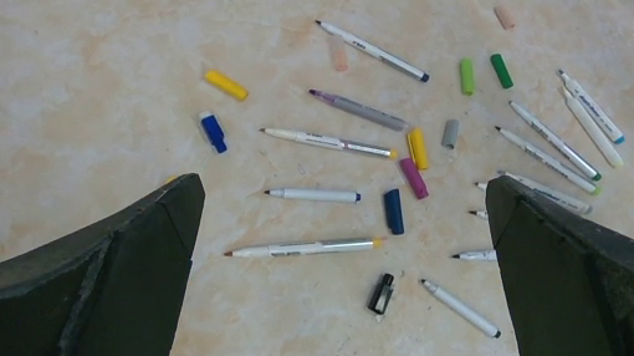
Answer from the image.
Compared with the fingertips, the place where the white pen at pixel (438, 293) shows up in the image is lower.
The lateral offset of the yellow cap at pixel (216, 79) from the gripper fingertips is 12.1 centimetres to the left.
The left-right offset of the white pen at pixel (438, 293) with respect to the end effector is 8.3 centimetres to the right.
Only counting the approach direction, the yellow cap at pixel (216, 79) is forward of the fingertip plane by 24.2 centimetres.
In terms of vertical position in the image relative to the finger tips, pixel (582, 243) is further down.
